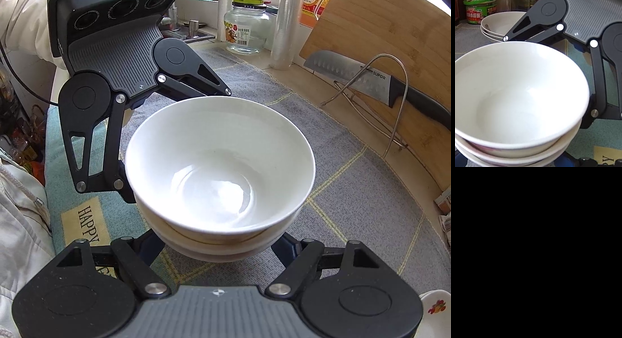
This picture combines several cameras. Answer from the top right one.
1. Which is farther away in this picture, the spot at [500, 0] or the spot at [602, 86]?
the spot at [500, 0]
2. Please give distance of the spot at [591, 129] from the spot at [456, 29]. (Unit: millimetres)
430 mm
3. Depth comparison between the spot at [616, 111] and the spot at [508, 152]: which is farther?
the spot at [616, 111]
4. Seen from the camera, which is farther off, the spot at [591, 129] or the spot at [456, 29]?
the spot at [456, 29]
